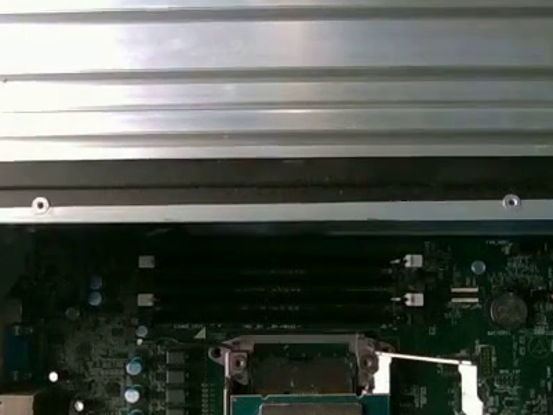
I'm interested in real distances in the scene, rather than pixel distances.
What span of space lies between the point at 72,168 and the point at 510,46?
0.948ft

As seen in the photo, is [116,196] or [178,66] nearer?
[116,196]

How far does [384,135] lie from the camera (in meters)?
0.339

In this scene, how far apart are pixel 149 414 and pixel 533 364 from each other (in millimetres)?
213

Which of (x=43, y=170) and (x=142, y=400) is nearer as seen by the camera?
(x=43, y=170)

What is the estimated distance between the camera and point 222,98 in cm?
34.4

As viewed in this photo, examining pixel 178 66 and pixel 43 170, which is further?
pixel 178 66

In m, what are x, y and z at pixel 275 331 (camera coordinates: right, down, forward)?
(-0.001, 0.069, 0.299)

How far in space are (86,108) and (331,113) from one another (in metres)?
0.153

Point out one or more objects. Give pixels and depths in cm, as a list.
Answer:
- cpu cover (432, 410): 29.0 cm

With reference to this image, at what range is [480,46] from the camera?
0.344m

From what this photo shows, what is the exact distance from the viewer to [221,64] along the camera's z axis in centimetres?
34.7

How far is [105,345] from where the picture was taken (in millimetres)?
300

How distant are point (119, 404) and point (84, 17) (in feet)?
0.789

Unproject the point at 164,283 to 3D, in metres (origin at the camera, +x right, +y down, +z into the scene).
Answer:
(-0.062, 0.042, 0.302)

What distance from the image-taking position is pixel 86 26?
0.354 metres

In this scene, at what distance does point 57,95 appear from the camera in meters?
0.348

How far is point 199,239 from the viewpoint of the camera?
1.011 ft
